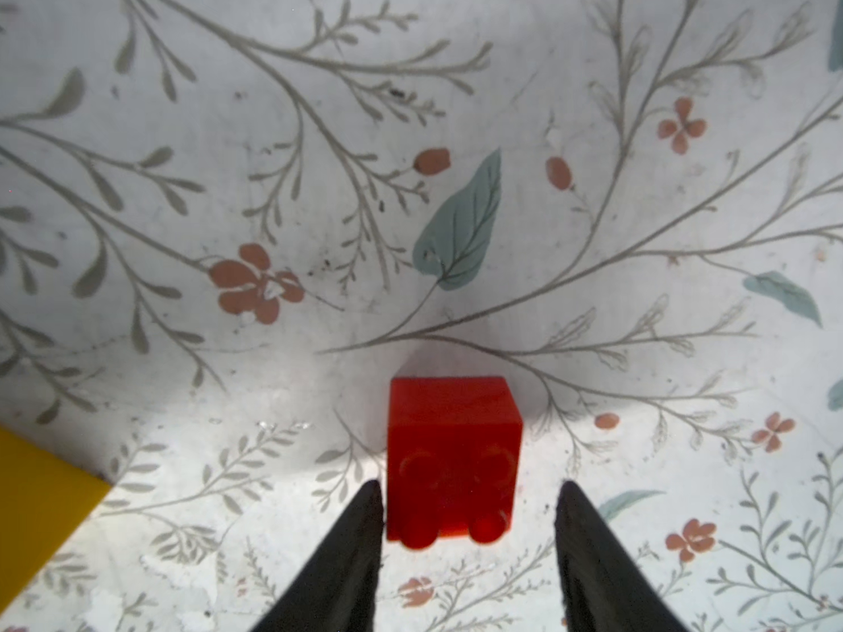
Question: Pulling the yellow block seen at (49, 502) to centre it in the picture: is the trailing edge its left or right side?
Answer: Left

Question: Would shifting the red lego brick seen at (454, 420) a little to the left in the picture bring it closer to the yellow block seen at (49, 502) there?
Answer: Yes

